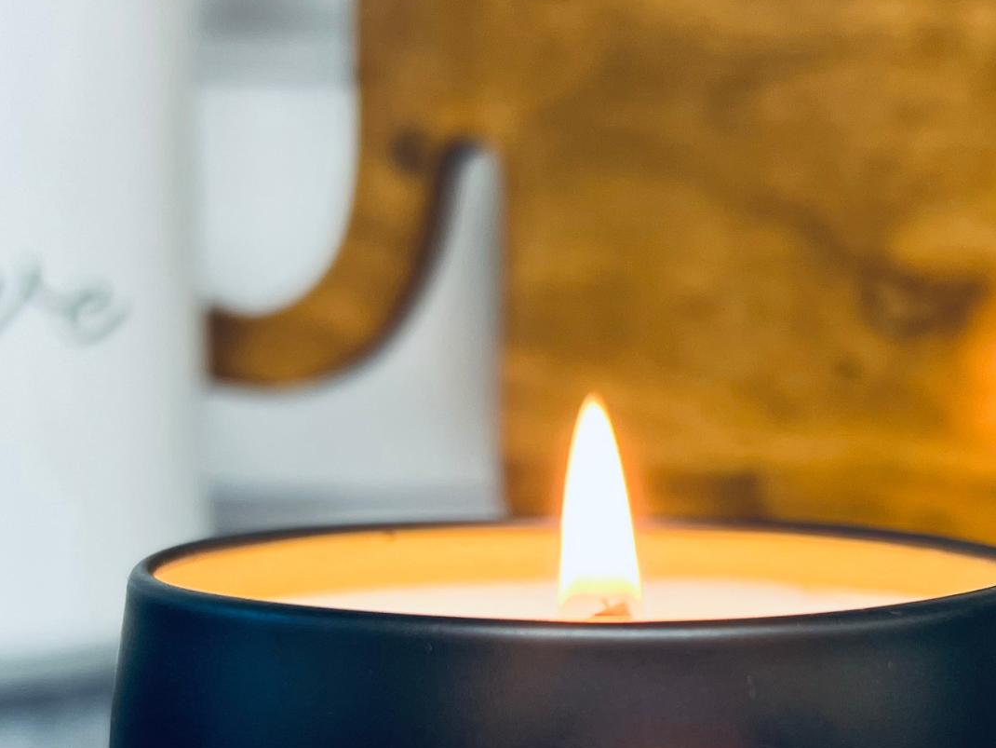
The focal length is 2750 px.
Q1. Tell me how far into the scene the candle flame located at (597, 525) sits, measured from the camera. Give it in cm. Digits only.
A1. 25.8

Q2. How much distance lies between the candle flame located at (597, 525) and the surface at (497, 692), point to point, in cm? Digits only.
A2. 5.3

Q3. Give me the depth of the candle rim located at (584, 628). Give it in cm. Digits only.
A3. 20.7

